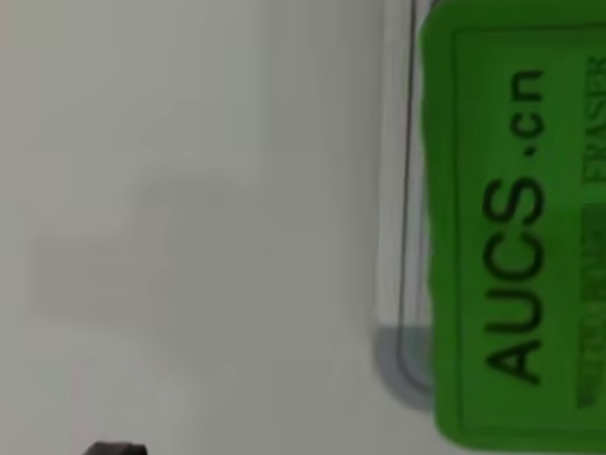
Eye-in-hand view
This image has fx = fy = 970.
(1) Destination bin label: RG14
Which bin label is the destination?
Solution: The destination bin label is RG14.
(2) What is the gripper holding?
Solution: Nothing that can be seen.
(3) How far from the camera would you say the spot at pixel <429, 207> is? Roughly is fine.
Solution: About 8 inches
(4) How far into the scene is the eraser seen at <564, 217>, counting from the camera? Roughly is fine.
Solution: About 8 inches
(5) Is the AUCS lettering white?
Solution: No, it's black.
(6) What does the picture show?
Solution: A green AUCS.cn whiteboard eraser rests over a pale metallic strip with a grey rounded end, against a plain light grey surface.
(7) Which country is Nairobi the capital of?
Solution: Kenya.
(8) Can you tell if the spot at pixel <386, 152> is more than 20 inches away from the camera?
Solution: No
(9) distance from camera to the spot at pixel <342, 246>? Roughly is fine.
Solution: About 10 inches
